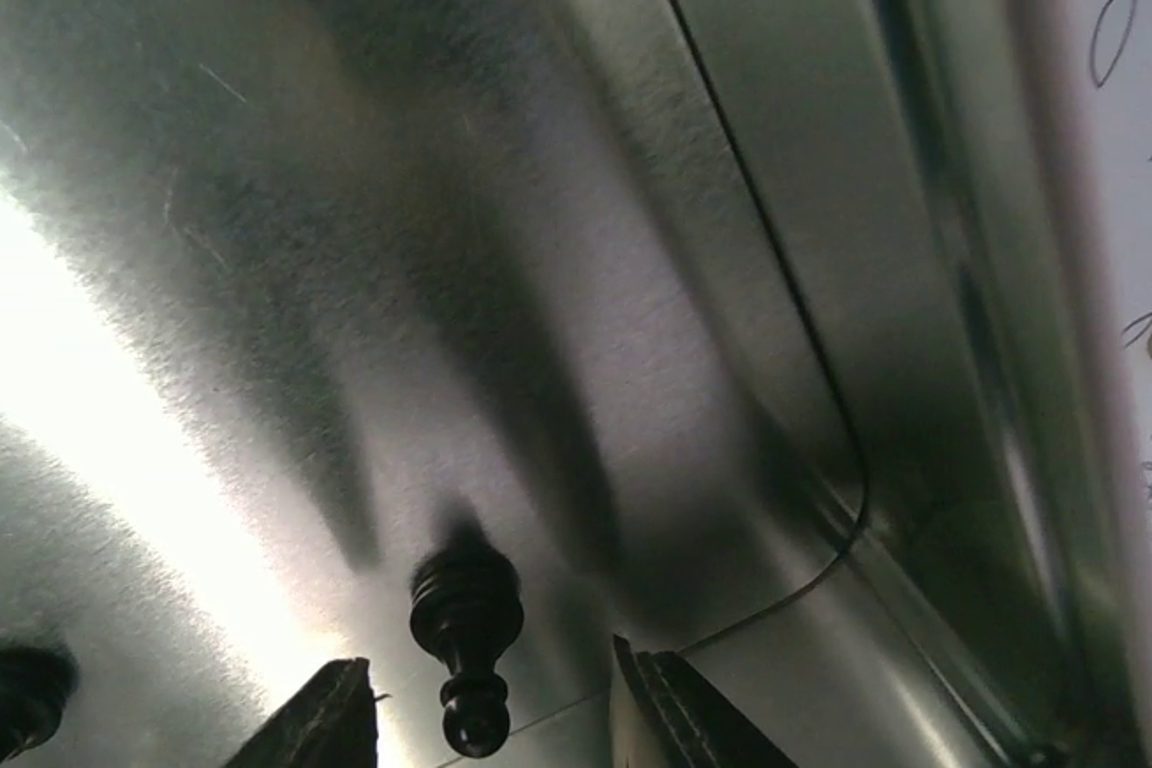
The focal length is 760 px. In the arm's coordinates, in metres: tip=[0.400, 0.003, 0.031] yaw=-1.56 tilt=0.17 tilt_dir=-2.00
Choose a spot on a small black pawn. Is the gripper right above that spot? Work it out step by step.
Small black pawn: at (467, 608)
Going straight down, the gripper lands at: (510, 698)
Gap right in the image ~ -0.004 m
Gap up in the image ~ 0.004 m
Image right, in the arm's axes = (cos(yaw), sin(yaw)) = (cos(-1.56), sin(-1.56)) = (0.011, -1.000)
Image up, in the arm's axes = (-sin(yaw), cos(yaw)) = (1.000, 0.011)
Move = gap right * image right + gap up * image up = -0.004 * (0.011, -1.000) + 0.004 * (1.000, 0.011) = (0.004, 0.004) m
New position = tip + move = (0.400, 0.003) + (0.004, 0.004) = (0.404, 0.007) m
Length of the move = sqrt(0.004**2 + 0.004**2) = 0.006 m
Lined up (within 0.02 m)? 0.006 < 0.02, so yes
